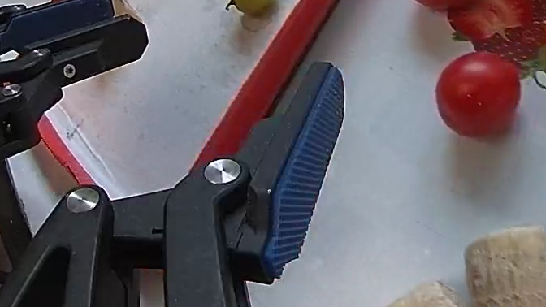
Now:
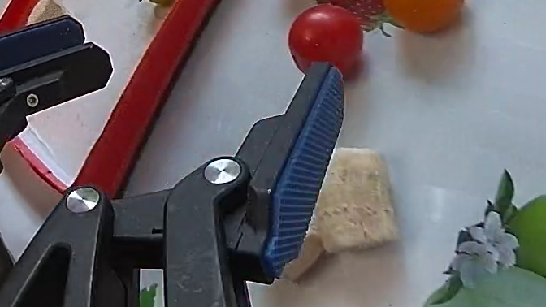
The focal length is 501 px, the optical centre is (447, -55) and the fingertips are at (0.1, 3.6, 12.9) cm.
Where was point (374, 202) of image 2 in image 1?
[544, 286]
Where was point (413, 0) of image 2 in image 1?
out of view
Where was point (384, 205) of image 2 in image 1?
out of view
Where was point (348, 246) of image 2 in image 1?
out of view
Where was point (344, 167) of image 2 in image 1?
[515, 251]
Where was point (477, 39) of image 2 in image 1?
out of view
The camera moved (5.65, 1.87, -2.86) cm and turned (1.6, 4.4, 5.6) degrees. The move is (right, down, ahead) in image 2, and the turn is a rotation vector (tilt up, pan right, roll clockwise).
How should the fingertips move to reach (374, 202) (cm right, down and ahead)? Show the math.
In image 1: (544, 286)
Lens distortion: too large to triangulate
Depth by eye ~ 15.7 cm
Right of the camera ~ -2.6 cm
Down from the camera ~ 8.9 cm
From the fingertips = (right, down, depth) - fingertips = (-2.6, 8.9, 15.7) - (0.1, 3.6, 12.9) = (-2.7, 5.3, 2.8) cm
Would closing now pinch that exact spot? no
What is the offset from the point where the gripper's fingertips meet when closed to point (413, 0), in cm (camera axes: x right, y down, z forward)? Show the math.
In image 1: out of view, so can't triangulate
Depth by eye ~ 20.4 cm
Right of the camera = (x - centre x) * depth / focal length = (413 - 447) * 20.4 / 501 = -1.4 cm
Down from the camera = (y - centre y) * depth / focal length = (0 - (-55)) * 20.4 / 501 = 2.2 cm
From the fingertips = (right, down, depth) - fingertips = (-1.4, 2.2, 20.4) - (0.1, 3.6, 12.9) = (-1.5, -1.4, 7.5) cm
Would closing now pinch that exact spot? no
